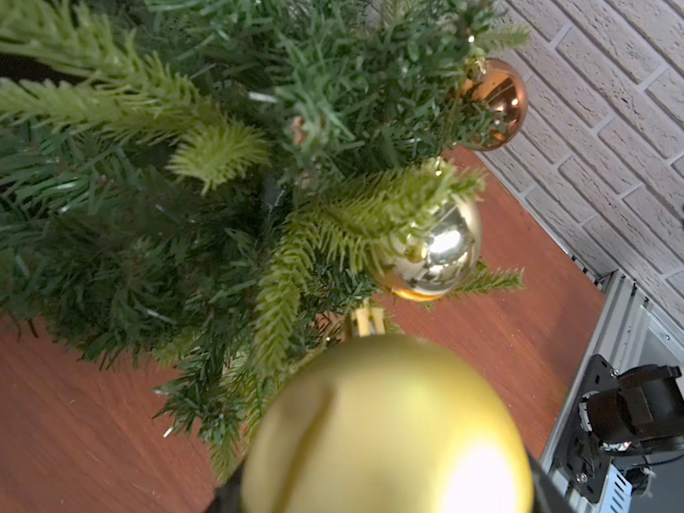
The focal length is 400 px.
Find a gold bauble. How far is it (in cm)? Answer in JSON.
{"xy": [388, 479], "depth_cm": 6.4}
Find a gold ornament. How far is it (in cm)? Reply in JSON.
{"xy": [499, 89], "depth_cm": 21.0}
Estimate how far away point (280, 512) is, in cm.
6.6
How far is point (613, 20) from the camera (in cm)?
60.0
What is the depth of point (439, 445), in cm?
6.7
